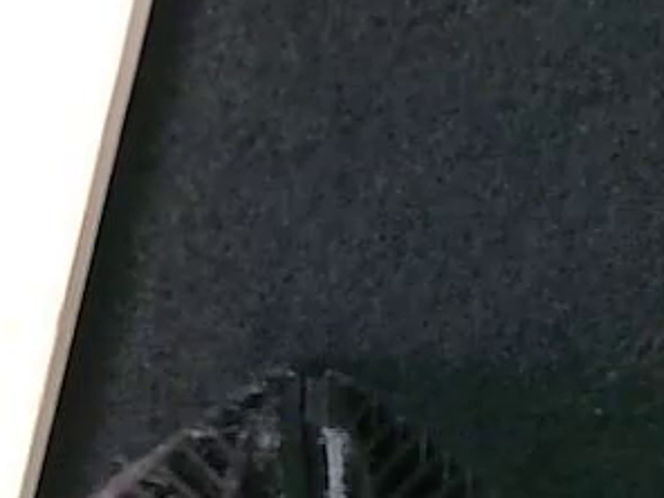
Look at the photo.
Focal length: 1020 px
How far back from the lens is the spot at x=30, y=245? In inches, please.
5 inches
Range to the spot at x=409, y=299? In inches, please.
5 inches
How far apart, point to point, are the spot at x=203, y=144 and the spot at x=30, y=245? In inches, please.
1 inch
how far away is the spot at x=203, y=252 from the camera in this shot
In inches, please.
5 inches
